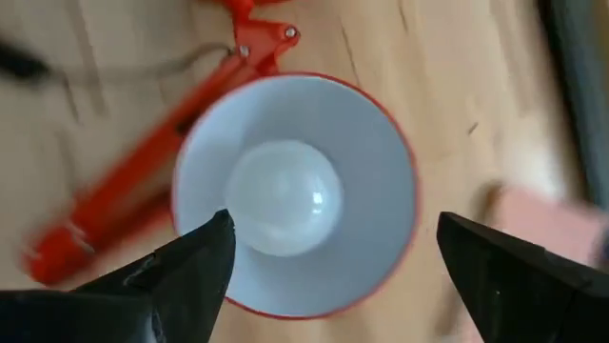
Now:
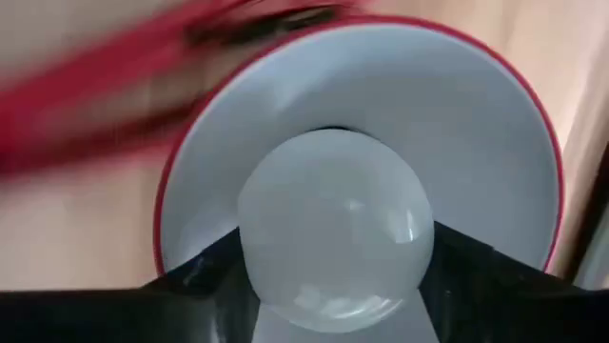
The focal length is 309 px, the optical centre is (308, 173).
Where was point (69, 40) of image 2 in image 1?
[118, 150]
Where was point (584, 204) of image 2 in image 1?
[552, 137]
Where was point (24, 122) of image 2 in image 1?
[103, 211]
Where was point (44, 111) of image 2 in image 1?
[113, 200]
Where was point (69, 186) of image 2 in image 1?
[139, 246]
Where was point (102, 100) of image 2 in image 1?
[146, 181]
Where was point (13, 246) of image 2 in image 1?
hidden
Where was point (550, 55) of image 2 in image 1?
[458, 37]
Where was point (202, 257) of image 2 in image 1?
on the gripper
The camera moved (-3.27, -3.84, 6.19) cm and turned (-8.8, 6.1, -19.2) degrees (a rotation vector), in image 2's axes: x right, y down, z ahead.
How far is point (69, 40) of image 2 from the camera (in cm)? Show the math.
Match in image 1: (118, 150)
Lens distortion: small
With the camera's turn undone = (118, 150) rotated by (8.8, -6.1, 19.2) degrees = (90, 23)
Disparity in x = 90 - 69 = 21 px
Pixels from centre = 90 - 308 = -218 px
Depth = (focal length · move right - pixels from centre · move ahead) / disparity = (309 · (-3.27) - (-218) · 6.19) / 21 = (-1010.43 - (-1349.42)) / 21 = 338.99 / 21 = 16.1 cm
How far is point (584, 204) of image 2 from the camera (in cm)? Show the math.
Match in image 1: (552, 137)
Lens distortion: small
With the camera's turn undone = (552, 137) rotated by (8.8, -6.1, 19.2) degrees = (511, 166)
Disparity in x = 511 - 584 = -73 px
Pixels from centre = 511 - 308 = 203 px
Depth = (focal length · move right - pixels from centre · move ahead) / disparity = (309 · (-3.27) - 203 · 6.19) / (-73) = (-1010.43 - 1256.57) / (-73) = -2267 / (-73) = 31.1 cm
